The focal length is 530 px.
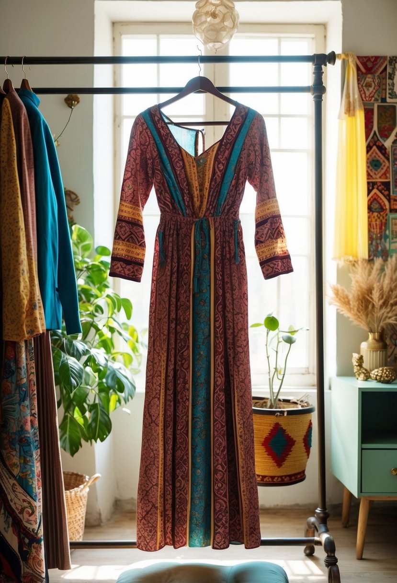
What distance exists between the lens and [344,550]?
2289mm

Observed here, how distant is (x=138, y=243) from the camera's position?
176 cm

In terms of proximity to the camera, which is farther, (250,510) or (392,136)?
(392,136)

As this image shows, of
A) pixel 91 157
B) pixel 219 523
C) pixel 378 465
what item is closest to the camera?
pixel 219 523

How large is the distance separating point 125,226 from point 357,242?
4.19 ft

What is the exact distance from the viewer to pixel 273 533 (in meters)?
2.46

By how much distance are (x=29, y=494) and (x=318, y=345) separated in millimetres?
1061

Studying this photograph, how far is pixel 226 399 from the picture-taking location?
67.9 inches

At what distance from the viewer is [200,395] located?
1698mm

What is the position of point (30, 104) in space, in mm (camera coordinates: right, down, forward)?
(-506, -565, 1603)

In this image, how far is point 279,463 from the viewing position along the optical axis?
86.3 inches

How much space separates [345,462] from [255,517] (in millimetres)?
807

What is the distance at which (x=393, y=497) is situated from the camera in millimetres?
2184

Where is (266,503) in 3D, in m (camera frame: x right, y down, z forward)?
(0.36, 1.11, 2.78)

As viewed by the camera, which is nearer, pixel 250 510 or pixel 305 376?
pixel 250 510

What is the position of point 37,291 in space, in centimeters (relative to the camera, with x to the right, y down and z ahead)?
(-44, 0, 146)

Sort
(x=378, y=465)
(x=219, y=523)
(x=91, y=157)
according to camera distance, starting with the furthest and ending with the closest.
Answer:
(x=91, y=157) > (x=378, y=465) > (x=219, y=523)

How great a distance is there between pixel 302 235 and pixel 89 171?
1.20m

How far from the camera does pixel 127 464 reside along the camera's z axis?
2805mm

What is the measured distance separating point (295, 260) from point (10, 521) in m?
2.00

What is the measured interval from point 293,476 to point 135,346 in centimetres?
93

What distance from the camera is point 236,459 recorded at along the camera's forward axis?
1.72 metres

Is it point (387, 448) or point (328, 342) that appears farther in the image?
point (328, 342)
